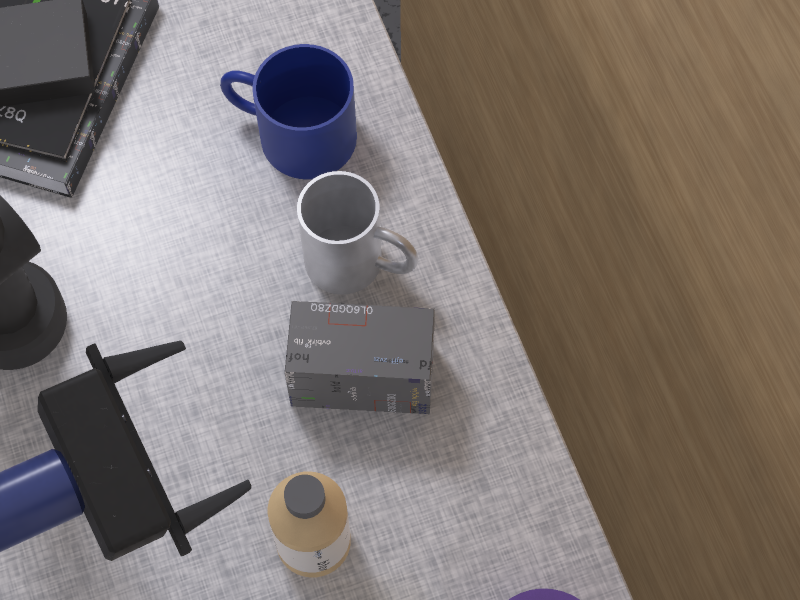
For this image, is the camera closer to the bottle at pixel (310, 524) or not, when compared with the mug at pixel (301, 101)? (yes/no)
Yes.
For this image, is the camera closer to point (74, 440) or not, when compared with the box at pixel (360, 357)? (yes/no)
Yes.
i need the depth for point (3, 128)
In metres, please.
Roughly 1.45 m.
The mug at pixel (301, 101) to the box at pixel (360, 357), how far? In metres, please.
Roughly 0.29 m.
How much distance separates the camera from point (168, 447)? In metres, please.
Roughly 1.37 m.
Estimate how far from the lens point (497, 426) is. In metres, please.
Roughly 1.38 m.
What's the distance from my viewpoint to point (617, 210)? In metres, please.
Roughly 1.50 m.
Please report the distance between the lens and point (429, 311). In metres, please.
Roughly 1.34 m.
